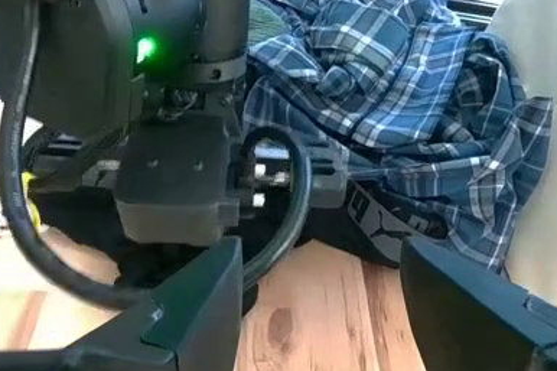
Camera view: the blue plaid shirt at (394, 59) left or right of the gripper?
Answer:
Right
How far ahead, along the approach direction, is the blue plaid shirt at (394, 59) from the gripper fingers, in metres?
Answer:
0.275 m
